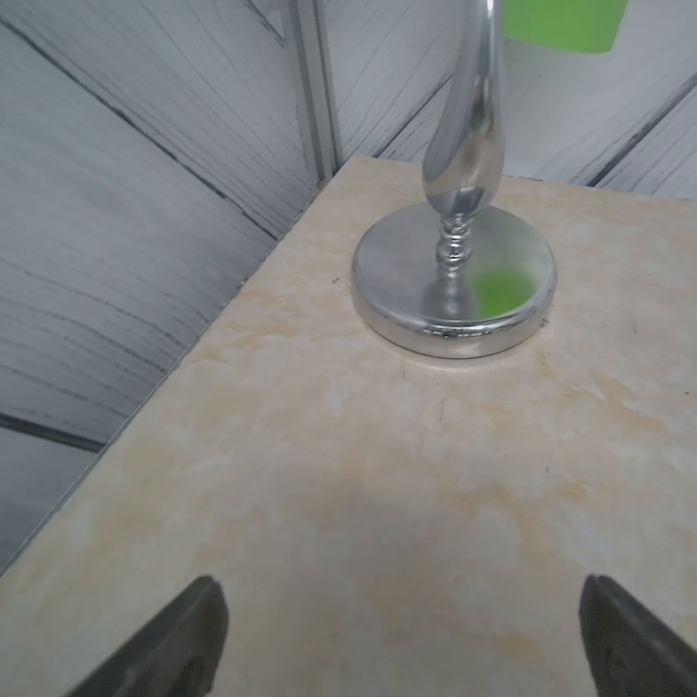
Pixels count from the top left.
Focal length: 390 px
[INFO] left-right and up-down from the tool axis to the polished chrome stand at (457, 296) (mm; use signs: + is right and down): [41, -17]
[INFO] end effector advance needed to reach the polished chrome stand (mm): 169
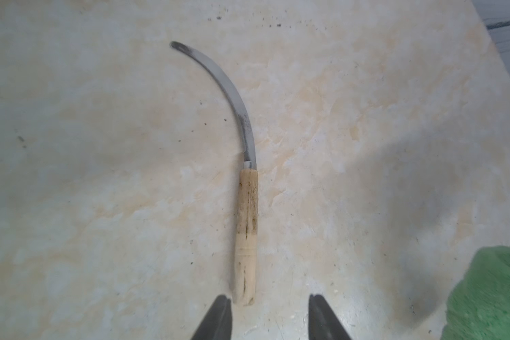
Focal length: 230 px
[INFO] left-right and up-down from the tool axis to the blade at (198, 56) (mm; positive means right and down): [-77, -80]
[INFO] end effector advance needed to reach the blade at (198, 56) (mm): 236
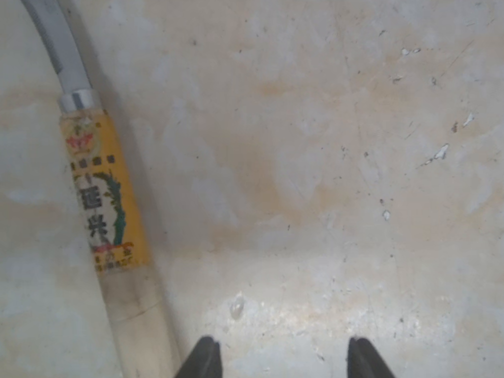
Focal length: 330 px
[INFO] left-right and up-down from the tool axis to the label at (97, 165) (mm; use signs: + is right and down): [-71, -24]
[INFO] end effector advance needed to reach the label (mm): 58
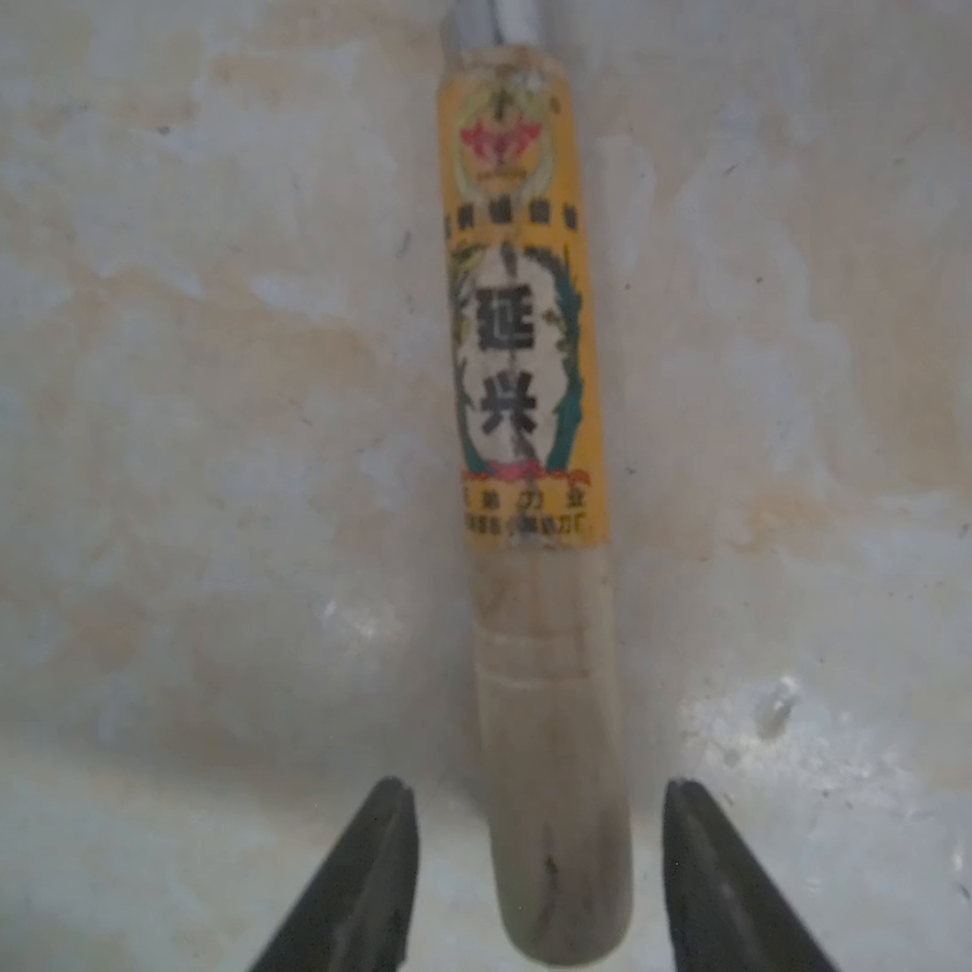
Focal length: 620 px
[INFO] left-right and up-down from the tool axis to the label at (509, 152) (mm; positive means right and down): [-2, -84]
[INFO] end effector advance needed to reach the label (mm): 28
